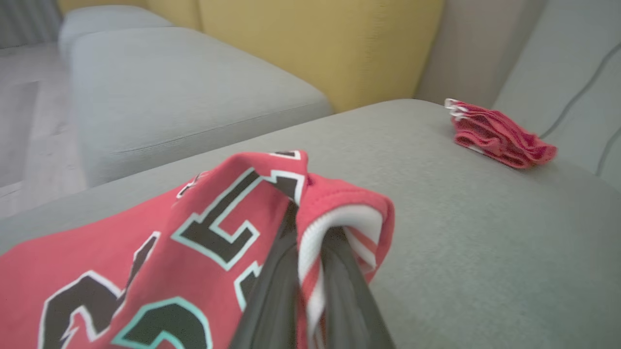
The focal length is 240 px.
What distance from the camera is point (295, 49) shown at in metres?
0.76

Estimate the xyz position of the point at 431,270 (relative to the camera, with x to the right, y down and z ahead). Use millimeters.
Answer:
(107, 77, 208)

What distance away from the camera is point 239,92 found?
0.55 meters

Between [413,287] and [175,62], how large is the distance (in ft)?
2.59

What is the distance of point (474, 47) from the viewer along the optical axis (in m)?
0.63

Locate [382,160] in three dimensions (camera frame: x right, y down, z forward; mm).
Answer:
(100, -33, 330)

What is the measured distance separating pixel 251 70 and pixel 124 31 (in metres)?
0.78

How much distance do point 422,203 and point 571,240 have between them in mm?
180

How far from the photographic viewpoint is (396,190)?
0.28 m

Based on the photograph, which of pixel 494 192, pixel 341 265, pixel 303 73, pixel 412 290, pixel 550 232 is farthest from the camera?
pixel 303 73

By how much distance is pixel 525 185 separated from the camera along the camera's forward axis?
323mm

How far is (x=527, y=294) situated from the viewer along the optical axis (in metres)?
0.20

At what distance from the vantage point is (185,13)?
4.619 feet

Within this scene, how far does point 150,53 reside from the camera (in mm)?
727

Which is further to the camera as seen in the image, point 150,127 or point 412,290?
point 150,127

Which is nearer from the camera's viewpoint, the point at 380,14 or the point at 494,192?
the point at 494,192

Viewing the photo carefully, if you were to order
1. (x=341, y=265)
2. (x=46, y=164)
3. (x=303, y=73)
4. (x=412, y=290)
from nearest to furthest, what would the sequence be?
(x=341, y=265) < (x=412, y=290) < (x=303, y=73) < (x=46, y=164)

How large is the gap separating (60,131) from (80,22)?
83.0 cm

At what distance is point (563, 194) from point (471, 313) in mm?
283

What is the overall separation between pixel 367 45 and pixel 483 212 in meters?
0.49

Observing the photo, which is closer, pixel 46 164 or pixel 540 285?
pixel 540 285

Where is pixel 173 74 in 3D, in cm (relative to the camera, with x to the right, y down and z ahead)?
(-34.7, -27.7, 58.7)

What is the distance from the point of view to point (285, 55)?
0.82 m
